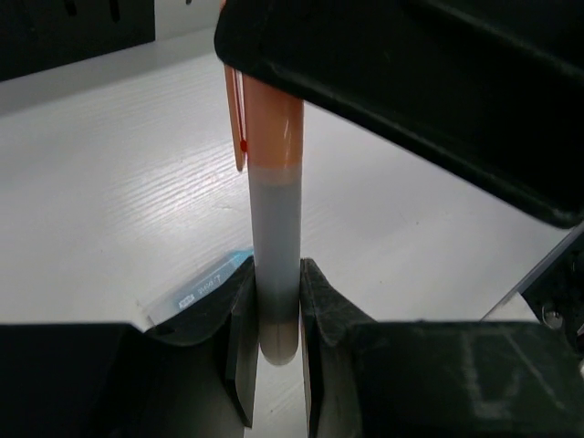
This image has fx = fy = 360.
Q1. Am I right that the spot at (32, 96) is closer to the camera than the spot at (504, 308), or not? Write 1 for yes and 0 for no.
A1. 1

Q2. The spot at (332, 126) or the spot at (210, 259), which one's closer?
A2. the spot at (210, 259)

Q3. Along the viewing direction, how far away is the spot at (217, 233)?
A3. 304mm

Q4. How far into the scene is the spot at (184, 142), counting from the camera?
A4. 315mm

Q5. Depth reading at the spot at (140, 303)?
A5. 270mm

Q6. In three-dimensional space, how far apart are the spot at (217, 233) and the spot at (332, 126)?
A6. 167mm

